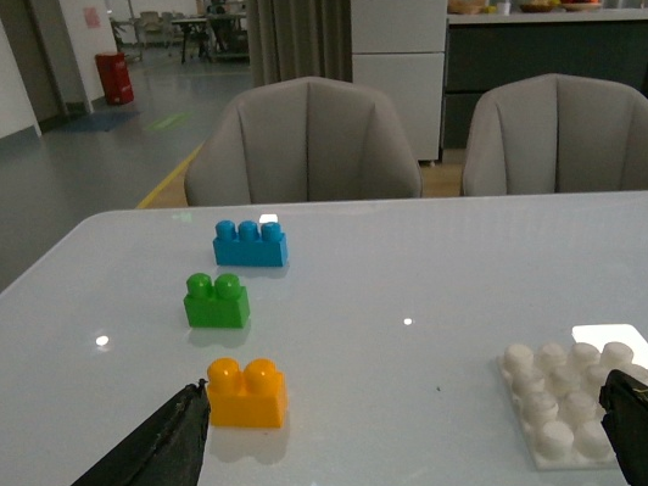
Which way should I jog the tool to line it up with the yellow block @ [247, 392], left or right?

left

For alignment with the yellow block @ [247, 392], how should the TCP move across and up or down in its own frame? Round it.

left by 4 in, down by 9 in

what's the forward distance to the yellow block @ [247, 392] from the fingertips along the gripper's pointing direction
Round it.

9 in

